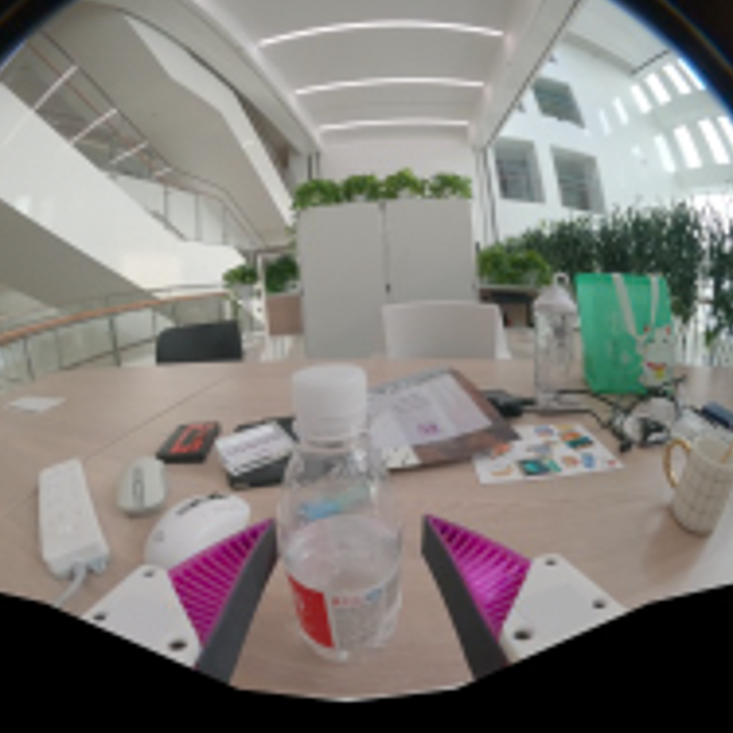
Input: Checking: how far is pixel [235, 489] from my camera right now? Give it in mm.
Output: About 350mm.
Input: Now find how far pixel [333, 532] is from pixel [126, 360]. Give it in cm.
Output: About 443.1cm.
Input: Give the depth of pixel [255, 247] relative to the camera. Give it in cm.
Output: About 576.6cm.
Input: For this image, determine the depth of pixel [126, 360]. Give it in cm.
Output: About 343.8cm.
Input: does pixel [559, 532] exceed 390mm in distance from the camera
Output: No.
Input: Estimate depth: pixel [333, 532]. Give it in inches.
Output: About 4.6in.
